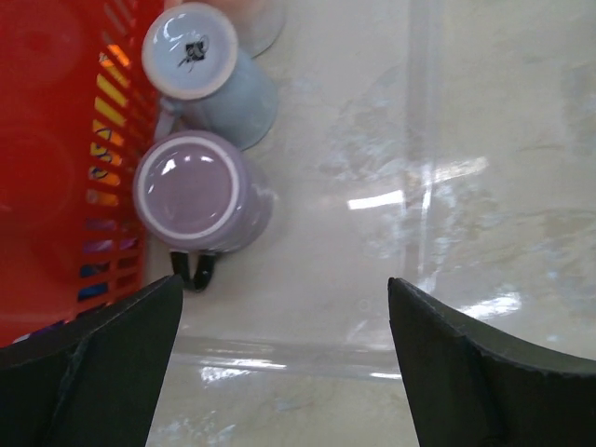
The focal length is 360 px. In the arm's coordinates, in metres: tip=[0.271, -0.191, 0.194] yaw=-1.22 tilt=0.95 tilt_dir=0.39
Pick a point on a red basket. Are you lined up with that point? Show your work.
Red basket: pixel (79, 100)
Spot straight below the gripper: (302, 276)
Gap right in the picture ≈ -0.125 m
Gap up in the picture ≈ 0.102 m
Picture right, in the arm's axes = (cos(yaw), sin(yaw)) = (cos(-1.22), sin(-1.22)) = (0.344, -0.939)
Picture up, in the arm's axes = (-sin(yaw), cos(yaw)) = (0.939, 0.344)
Move = gap right * picture right + gap up * picture up = -0.125 * (0.344, -0.939) + 0.102 * (0.939, 0.344) = (0.053, 0.152) m
Goal = tip + move = (0.271, -0.191) + (0.053, 0.152) = (0.324, -0.039) m
Distance to move = sqrt(0.053^2 + 0.152^2) = 0.161 m
Lined up (within 0.02 m)? 0.161 >= 0.02, so no
